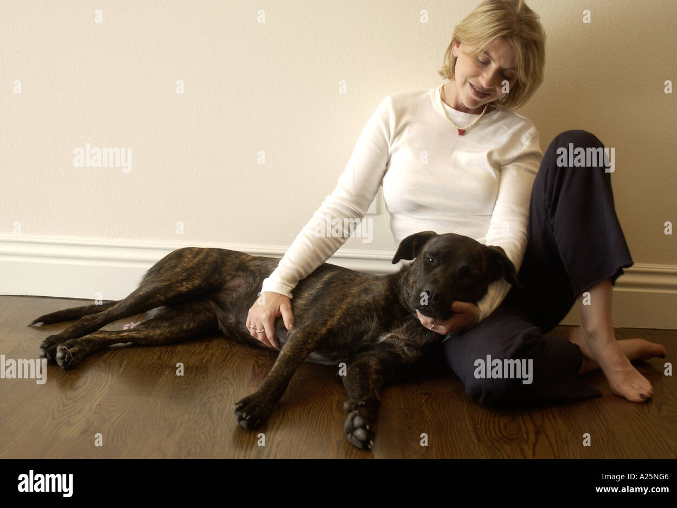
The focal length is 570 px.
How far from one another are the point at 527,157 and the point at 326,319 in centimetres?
119

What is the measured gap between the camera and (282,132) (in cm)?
308

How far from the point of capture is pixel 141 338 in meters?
2.65

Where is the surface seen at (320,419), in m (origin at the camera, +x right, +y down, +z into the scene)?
(-0.06, 0.60, 2.07)

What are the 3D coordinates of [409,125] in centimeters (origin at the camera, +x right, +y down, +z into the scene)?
(33, -59, 260)

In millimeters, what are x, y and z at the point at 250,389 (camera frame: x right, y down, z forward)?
(-352, 542, 2273)

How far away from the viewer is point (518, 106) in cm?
267

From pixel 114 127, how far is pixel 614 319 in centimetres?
297

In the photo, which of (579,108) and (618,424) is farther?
(579,108)

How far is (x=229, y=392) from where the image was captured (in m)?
2.24

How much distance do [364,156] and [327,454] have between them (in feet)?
4.43

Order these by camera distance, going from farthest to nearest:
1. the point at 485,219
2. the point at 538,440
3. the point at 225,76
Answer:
the point at 225,76
the point at 485,219
the point at 538,440

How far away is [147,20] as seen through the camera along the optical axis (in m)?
3.02

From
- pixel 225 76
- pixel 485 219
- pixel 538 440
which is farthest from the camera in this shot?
pixel 225 76

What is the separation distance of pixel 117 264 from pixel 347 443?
1961 millimetres

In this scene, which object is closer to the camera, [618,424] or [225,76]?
[618,424]

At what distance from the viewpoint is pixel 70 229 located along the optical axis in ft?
10.7

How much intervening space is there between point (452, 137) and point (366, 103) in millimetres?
622

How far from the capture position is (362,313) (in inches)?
94.8

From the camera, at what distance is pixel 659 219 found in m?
3.06

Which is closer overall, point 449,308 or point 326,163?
point 449,308

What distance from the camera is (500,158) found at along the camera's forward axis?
254 centimetres
